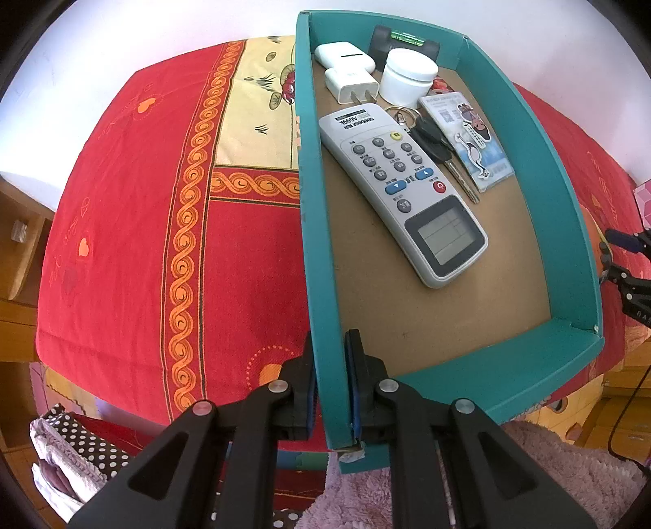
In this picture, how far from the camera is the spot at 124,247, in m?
0.152 m
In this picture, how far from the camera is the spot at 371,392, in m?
0.074 m
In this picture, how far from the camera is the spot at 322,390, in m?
0.081 m
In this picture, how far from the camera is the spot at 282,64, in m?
0.195 m
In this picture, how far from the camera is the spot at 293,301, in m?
0.158 m
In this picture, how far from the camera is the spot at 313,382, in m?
0.083 m
